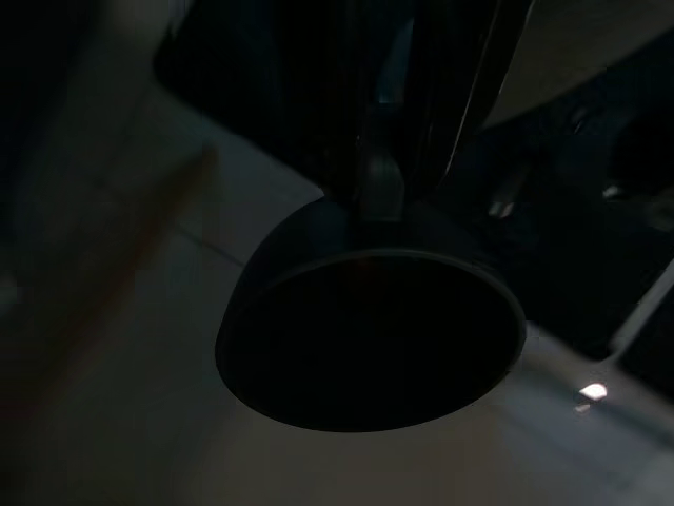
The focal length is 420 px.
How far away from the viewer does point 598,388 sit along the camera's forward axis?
0.769m

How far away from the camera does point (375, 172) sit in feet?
0.303

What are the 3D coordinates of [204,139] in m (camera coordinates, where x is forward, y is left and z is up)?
(0.642, 0.206, 0.179)

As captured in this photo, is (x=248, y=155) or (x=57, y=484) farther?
(x=57, y=484)

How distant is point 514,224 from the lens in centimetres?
69.3

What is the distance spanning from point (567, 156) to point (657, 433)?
57.6 cm

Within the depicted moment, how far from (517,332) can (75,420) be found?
0.993m

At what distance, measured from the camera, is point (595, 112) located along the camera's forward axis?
26.06 inches

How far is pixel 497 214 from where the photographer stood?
2.269 feet

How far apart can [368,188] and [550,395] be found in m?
0.819

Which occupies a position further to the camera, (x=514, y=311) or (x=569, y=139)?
(x=569, y=139)

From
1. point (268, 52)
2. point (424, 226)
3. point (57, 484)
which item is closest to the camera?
point (424, 226)

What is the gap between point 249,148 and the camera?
25.39 inches

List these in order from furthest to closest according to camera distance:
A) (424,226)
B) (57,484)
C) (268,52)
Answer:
(57,484), (268,52), (424,226)

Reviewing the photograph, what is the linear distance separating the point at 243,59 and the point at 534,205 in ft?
1.697

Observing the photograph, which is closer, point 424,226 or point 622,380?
point 424,226

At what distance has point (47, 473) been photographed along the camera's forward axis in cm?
86.5

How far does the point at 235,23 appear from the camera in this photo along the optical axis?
62.0cm

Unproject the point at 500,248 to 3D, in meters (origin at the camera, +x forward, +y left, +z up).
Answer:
(0.700, -0.270, 0.014)

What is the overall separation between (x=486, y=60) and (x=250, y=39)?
2.101ft

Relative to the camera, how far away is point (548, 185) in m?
0.697

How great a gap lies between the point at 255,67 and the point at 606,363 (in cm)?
78.6

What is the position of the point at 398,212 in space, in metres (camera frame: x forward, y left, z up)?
(0.100, -0.014, 0.011)
